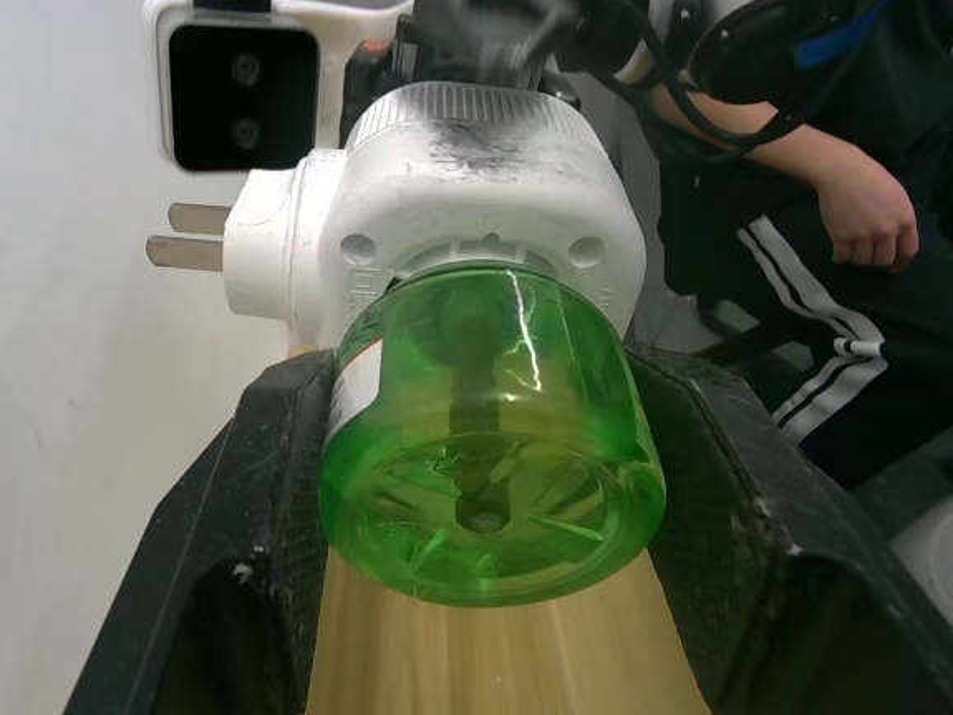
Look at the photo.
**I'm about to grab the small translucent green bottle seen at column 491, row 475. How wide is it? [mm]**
37 millimetres, roughly.

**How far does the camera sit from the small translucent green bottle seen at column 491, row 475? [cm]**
The small translucent green bottle seen at column 491, row 475 sits about 7.4 centimetres away.

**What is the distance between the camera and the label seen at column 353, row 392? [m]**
The label seen at column 353, row 392 sits about 0.080 metres away.

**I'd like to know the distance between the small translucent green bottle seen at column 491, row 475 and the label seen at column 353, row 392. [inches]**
0.8 inches or so.

